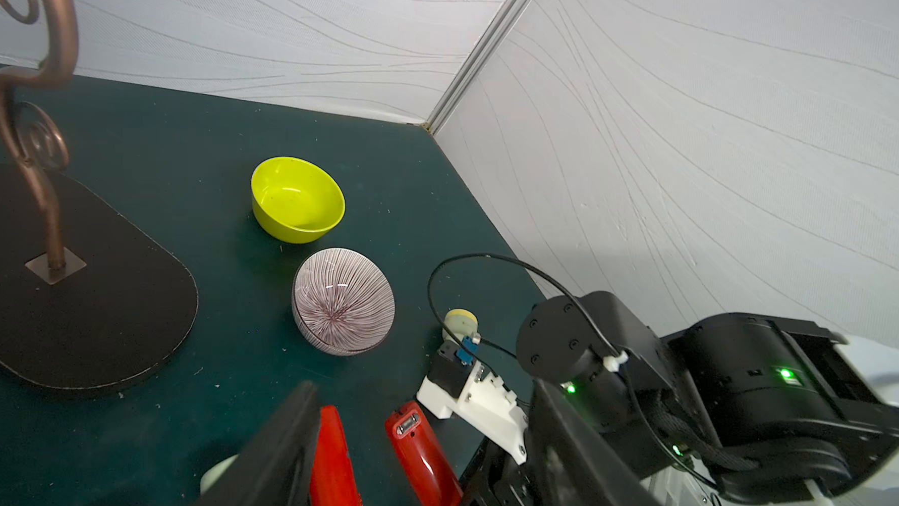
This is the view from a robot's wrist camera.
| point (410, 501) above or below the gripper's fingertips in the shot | below |
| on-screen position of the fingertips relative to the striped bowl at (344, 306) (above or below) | below |
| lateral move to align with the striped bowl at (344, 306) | left by 9.2cm |
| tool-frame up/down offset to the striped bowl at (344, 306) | down by 18.1cm |
